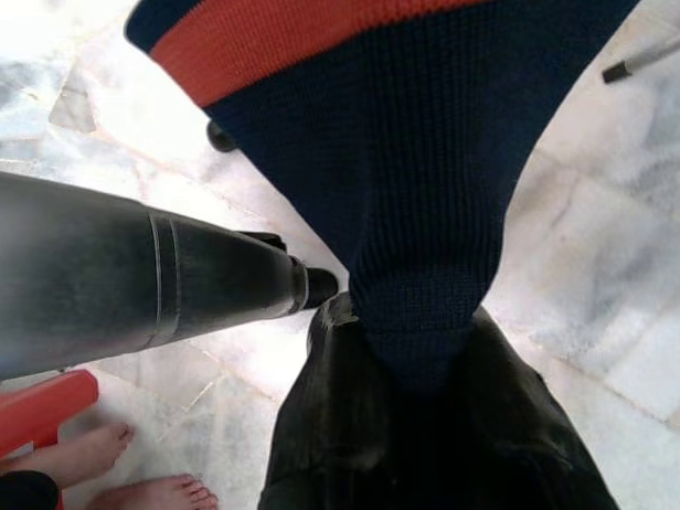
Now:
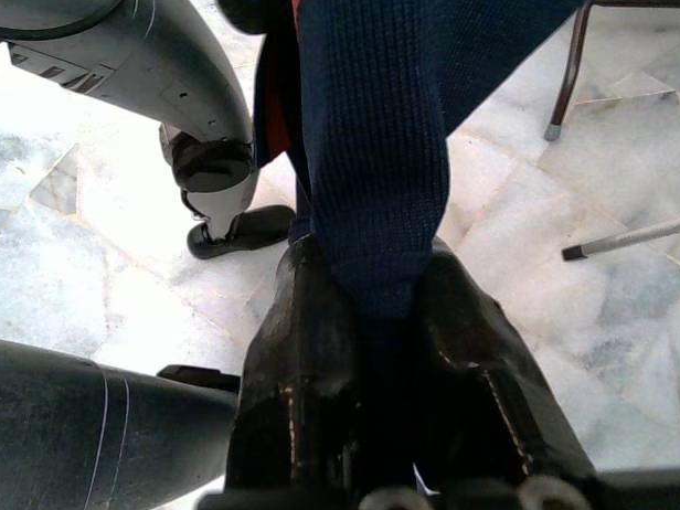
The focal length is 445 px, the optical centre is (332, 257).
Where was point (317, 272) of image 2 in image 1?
on the gripper
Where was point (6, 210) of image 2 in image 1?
[33, 139]
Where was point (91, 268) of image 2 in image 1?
[124, 181]
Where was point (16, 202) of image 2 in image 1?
[39, 130]
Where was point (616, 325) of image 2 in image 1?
[667, 143]
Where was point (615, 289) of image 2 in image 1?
[666, 104]
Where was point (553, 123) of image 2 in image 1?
out of view
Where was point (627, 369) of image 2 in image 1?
out of view
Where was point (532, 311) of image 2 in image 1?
[571, 145]
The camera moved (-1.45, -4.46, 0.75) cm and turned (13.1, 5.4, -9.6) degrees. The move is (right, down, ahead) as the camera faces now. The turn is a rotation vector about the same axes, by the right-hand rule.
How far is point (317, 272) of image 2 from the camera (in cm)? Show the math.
Match in image 1: it moves with the camera, so can't triangulate
Estimated depth ~ 6.8 cm
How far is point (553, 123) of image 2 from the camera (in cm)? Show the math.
Match in image 1: out of view, so can't triangulate
Estimated depth ~ 83.6 cm
